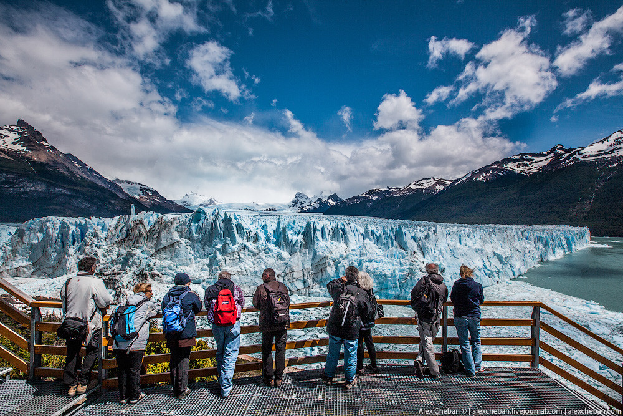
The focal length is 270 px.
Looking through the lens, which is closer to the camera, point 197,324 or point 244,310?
point 244,310

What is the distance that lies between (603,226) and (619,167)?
2623 centimetres

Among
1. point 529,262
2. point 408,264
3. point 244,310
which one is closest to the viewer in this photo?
point 244,310

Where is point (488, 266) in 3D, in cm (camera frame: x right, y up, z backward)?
(1088, -357, -1664)

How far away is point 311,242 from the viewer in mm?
15539

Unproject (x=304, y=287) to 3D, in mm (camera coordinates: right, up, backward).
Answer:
(-401, -4462, -15117)

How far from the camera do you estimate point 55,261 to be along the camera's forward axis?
640 inches

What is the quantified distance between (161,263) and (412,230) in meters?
14.7

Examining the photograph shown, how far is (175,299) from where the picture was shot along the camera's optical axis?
290cm

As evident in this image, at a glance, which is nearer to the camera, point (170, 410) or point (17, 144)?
point (170, 410)

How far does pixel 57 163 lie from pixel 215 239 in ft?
210

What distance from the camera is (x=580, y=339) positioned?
966 cm

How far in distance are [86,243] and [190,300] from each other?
683 inches

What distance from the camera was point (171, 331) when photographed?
9.22 feet

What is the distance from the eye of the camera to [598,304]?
13.0 metres

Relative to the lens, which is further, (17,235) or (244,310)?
(17,235)

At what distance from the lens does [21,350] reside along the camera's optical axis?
14.6ft

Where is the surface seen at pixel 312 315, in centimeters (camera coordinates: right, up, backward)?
(4, -497, -1245)

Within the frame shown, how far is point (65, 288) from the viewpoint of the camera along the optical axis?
2.79m

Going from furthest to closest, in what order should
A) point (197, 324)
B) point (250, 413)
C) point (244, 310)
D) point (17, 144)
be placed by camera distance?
point (17, 144), point (197, 324), point (244, 310), point (250, 413)

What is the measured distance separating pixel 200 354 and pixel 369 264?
39.3 feet

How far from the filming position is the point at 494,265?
16984 millimetres

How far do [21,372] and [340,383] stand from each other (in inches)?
148
